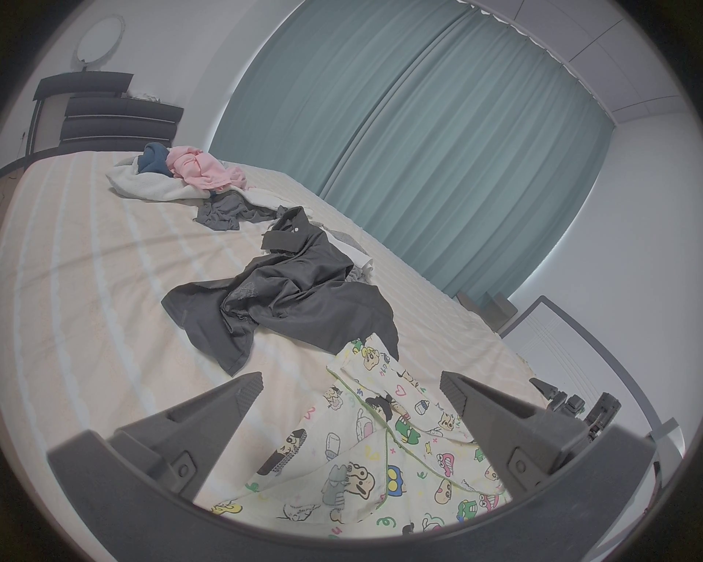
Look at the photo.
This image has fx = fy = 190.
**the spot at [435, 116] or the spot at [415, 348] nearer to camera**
Should be the spot at [415, 348].

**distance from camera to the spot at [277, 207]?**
Around 54.1 centimeters.

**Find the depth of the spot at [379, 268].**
Its depth is about 79.4 centimeters.

